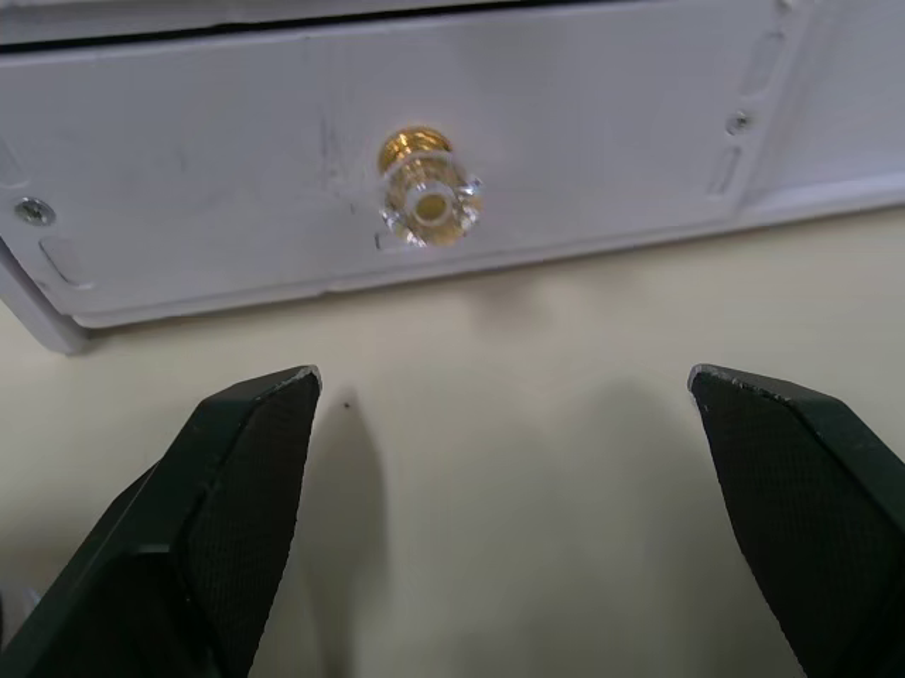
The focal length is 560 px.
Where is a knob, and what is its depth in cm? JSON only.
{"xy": [431, 201], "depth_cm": 10.4}
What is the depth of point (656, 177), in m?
0.116
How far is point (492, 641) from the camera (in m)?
0.083
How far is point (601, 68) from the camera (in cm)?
9.7
